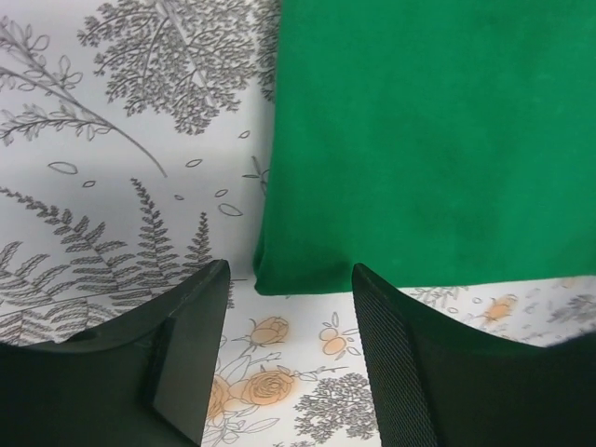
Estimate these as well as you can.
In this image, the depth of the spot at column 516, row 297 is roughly 21.3cm.
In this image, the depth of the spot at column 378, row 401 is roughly 10.3cm.
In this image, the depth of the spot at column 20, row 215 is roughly 12.7cm.
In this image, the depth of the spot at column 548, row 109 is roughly 14.2cm.
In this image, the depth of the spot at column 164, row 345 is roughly 7.8cm.
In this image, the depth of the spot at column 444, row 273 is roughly 17.6cm.
